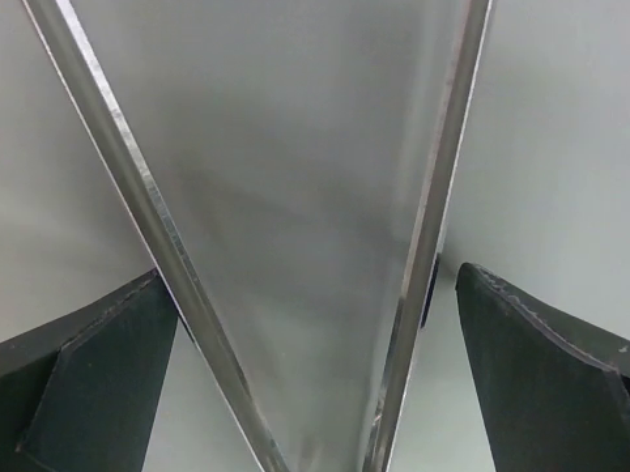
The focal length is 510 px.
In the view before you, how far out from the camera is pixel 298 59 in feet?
0.44

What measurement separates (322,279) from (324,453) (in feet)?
0.20

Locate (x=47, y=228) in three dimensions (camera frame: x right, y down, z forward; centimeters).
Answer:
(-7.7, -0.2, 14.7)

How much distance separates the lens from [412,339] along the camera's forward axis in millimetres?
159

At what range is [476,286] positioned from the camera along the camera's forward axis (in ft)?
0.44

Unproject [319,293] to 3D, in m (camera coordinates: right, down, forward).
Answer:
(0.001, 0.017, 0.154)

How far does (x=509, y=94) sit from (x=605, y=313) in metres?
0.07

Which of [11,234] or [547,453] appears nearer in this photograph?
[547,453]

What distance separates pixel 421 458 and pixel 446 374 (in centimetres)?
3.2

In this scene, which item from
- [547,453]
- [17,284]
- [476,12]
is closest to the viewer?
[547,453]

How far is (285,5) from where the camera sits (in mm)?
130

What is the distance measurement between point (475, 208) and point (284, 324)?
0.218ft

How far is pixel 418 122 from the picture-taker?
13.9 centimetres

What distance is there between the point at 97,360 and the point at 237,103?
0.07 metres

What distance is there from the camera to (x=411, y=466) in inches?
6.82

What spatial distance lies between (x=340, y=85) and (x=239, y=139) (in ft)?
0.10

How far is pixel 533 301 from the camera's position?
113 mm

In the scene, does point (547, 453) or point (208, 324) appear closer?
point (547, 453)

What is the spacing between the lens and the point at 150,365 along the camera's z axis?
0.418 ft

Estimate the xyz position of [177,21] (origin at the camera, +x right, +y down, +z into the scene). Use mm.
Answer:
(-36, -56, 131)

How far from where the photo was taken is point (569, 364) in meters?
0.09

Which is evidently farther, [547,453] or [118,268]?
[118,268]

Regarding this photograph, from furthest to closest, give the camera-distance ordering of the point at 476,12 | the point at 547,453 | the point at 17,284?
1. the point at 17,284
2. the point at 476,12
3. the point at 547,453
